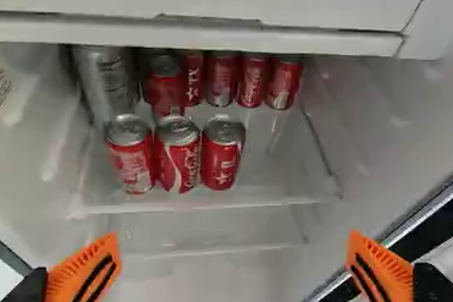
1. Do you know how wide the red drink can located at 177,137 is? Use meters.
~0.054 meters
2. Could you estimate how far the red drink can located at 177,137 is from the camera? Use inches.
~14.1 inches
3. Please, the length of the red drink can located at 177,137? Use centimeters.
~10.7 centimeters
